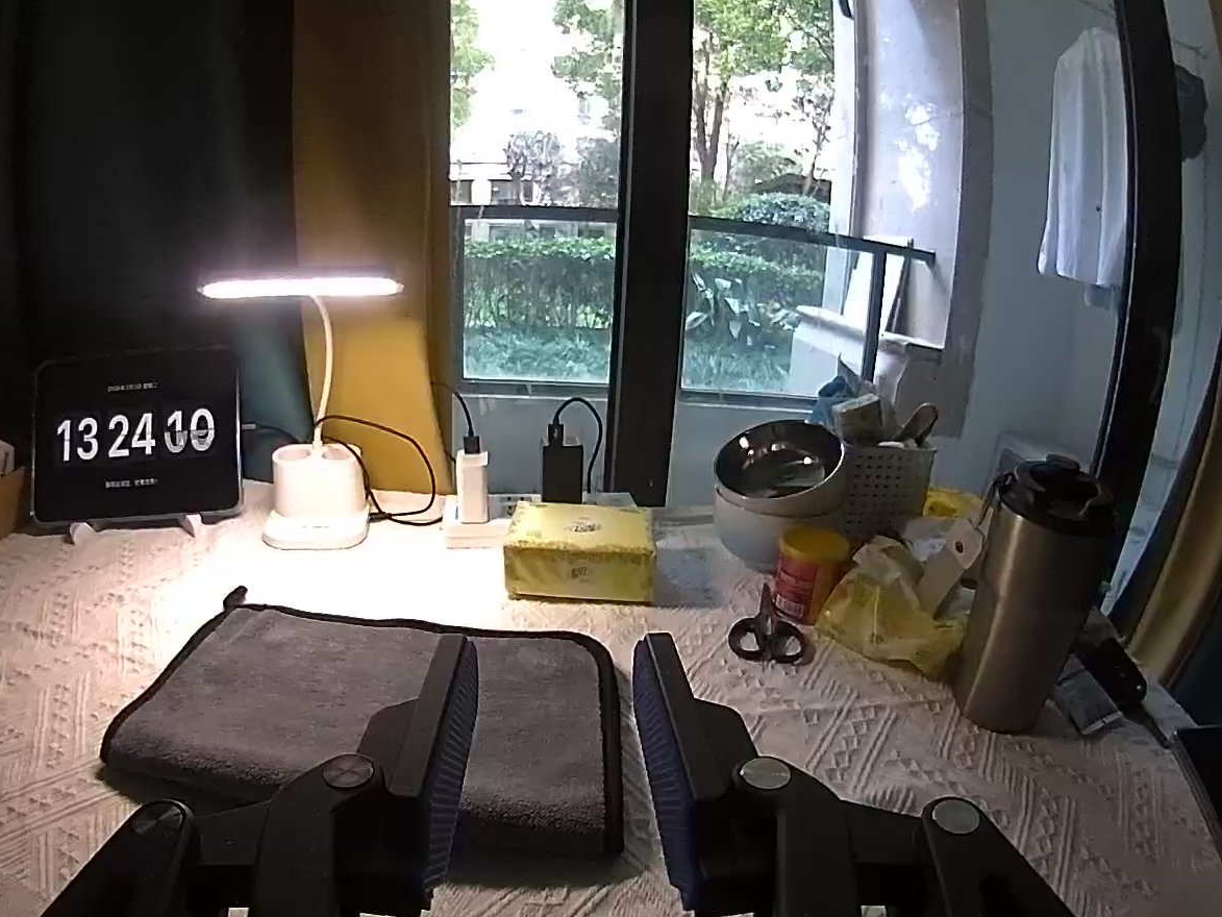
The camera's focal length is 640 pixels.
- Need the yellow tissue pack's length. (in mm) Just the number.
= 116
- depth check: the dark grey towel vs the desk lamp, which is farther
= desk lamp
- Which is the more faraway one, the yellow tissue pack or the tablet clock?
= tablet clock
